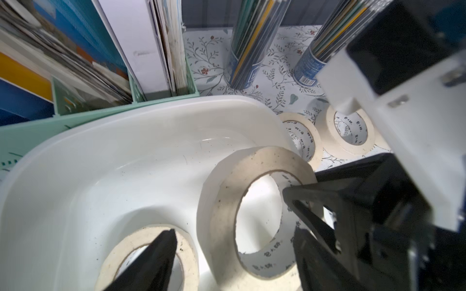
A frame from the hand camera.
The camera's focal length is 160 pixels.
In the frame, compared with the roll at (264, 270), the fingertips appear higher.
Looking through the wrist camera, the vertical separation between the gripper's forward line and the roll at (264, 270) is 6.1 cm down.
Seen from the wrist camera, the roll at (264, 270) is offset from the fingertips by 2.7 cm to the right.
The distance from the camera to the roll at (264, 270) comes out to 13.7 cm.
